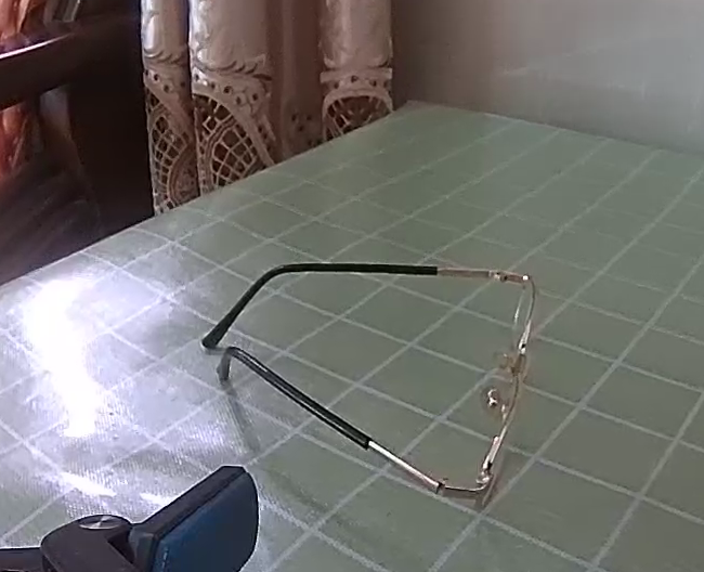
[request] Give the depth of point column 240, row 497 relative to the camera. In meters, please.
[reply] About 0.125 meters.
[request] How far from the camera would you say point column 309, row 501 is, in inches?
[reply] About 9.4 inches.
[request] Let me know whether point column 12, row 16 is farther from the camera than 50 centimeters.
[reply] Yes.
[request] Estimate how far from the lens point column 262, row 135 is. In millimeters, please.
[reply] About 641 millimeters.
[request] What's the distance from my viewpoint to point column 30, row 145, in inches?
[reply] About 29.0 inches.
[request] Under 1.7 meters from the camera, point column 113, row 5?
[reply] Yes.
